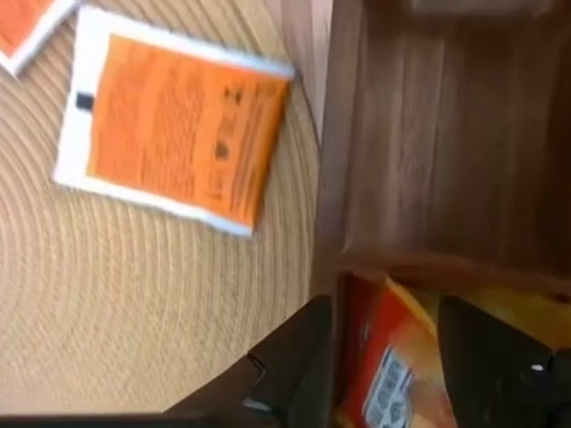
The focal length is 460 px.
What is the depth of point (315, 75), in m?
0.170
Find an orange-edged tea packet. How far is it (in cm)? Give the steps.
Location: (175, 100)
Opposite edges: (69, 93), (271, 151)
Apparent size = √((271 − 69)² + (151 − 93)²) = 210 px
Physical size ≈ 8.2 cm
Depth = focal length × physical size ÷ apparent size = 460 × 8.2 ÷ 210 = 18.0 cm
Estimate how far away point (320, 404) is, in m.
0.081
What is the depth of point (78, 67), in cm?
17.2
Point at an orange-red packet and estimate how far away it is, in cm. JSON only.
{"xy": [373, 418], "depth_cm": 12.7}
